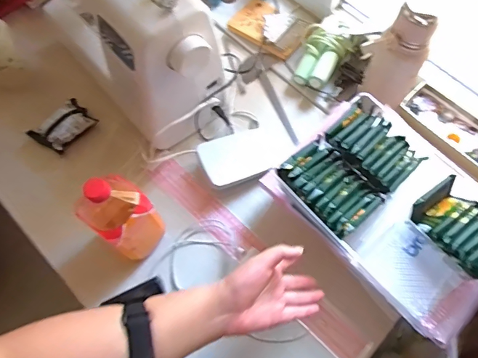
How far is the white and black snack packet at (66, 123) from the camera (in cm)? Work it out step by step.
Endpoints: (41, 145), (85, 107)
True size ~ 11.1 cm
Size in pixels = sqrt((85 - 41)**2 + (145 - 107)**2) = 58 px
Focal length ~ 410 px
Distance = focal length * true size / size in pixels = 410 * 11.1 / 58 = 78.5 cm
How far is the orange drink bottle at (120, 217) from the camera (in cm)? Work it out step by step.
Endpoints: (85, 182), (157, 245)
True size ~ 14.6 cm
Size in pixels = sqrt((157 - 85)**2 + (245 - 182)**2) = 96 px
Distance = focal length * true size / size in pixels = 410 * 14.6 / 96 = 62.4 cm
